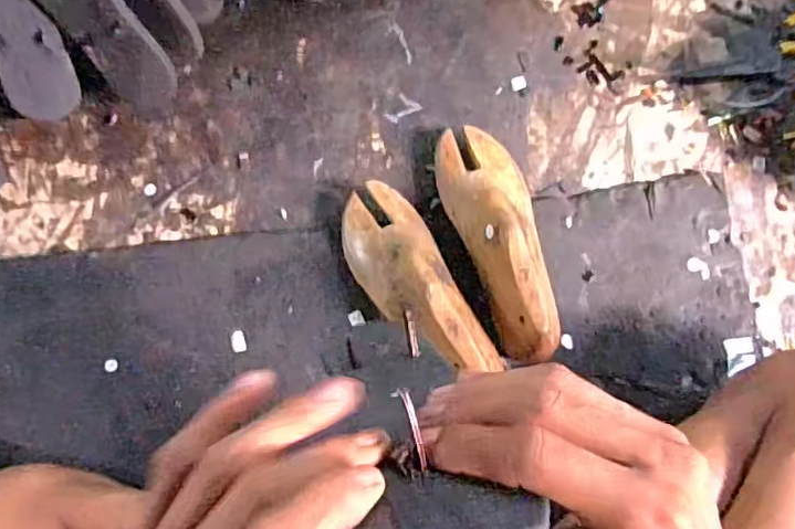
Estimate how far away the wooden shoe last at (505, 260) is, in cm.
56.5
